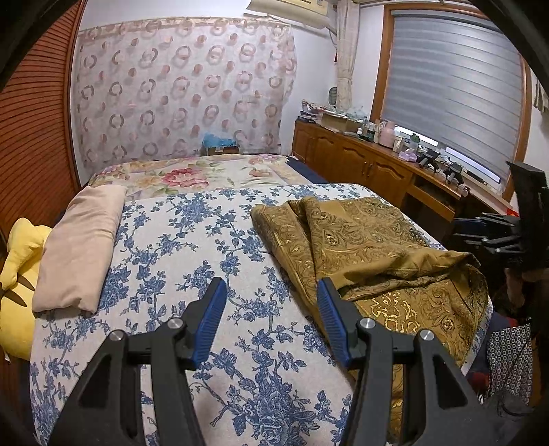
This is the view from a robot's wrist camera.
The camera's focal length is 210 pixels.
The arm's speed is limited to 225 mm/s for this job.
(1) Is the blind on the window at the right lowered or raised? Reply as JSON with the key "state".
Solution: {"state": "lowered"}
(2) In this picture, how far from the camera is the bed at pixel column 192, row 246? Measure in inches.
Solution: 10.7
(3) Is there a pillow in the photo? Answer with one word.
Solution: Yes
(4) Does pixel column 143, row 130 lie farther from the camera than pixel column 342, row 281? True or false?
Solution: true
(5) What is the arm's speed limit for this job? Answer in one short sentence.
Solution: The arm's speed limit is 225 mm/s.
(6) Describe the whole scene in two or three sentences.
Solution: This is a bedroom with a large bed covered in a white sheet with a blue floral print, and a brown patterned cloth lies loosely across it. A pale pillow and a yellow plush item are on the left, and a long wooden cabinet with items on top runs along the right wall. Black gripper jaws show at the bottom of the view, and part of another black device is at the right edge.
(7) What's the difference between how far pixel column 353, row 117 is and how far pixel column 130, row 195 is from the camera? Measure in inches.
Solution: 34.1
